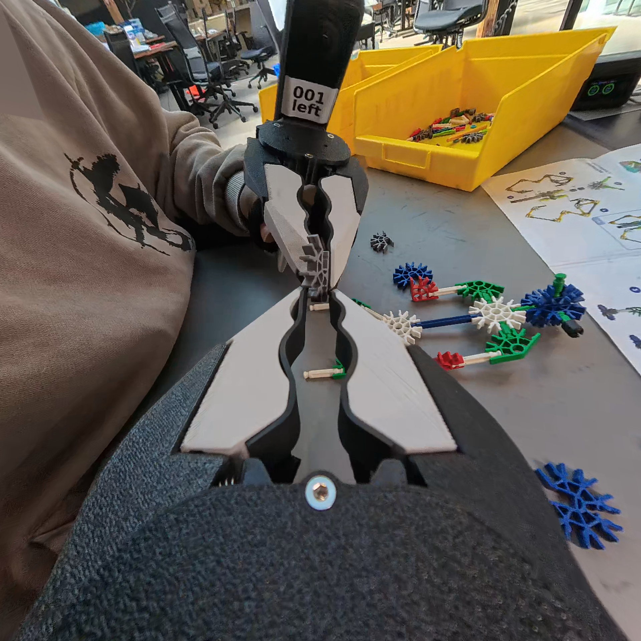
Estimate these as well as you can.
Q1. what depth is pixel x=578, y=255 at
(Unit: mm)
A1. The camera is 255 mm from pixel x=578, y=255.

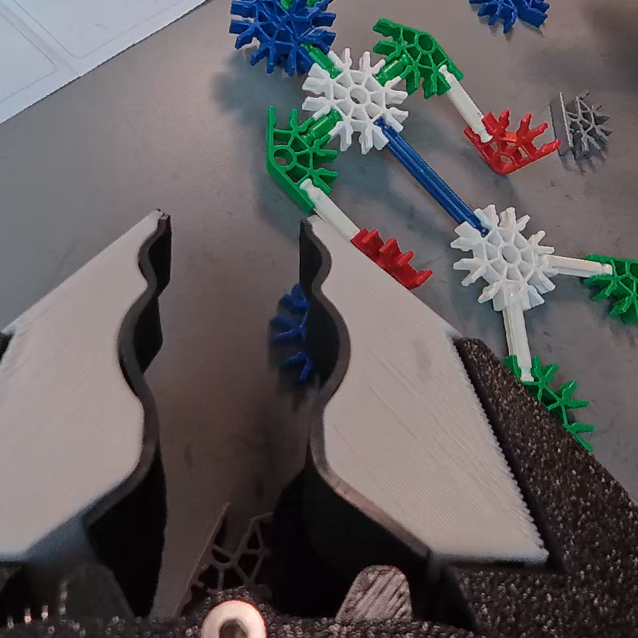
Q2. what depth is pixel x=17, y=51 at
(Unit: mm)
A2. The camera is 174 mm from pixel x=17, y=51.

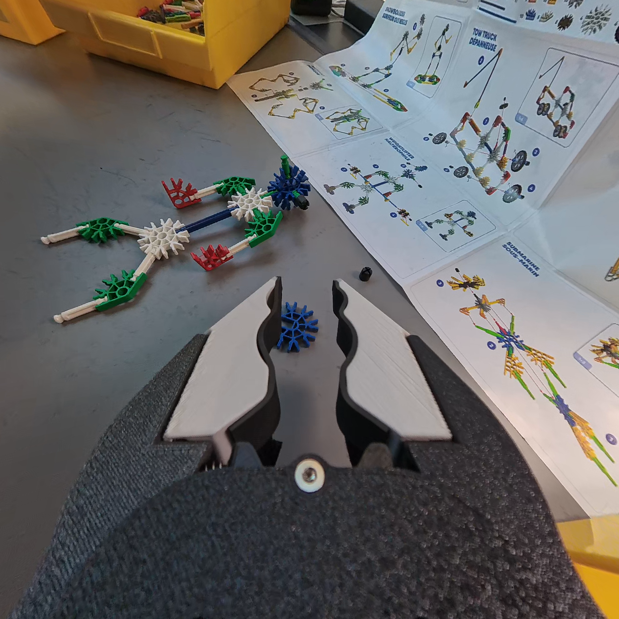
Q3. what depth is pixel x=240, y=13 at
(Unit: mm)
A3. The camera is 312 mm from pixel x=240, y=13.

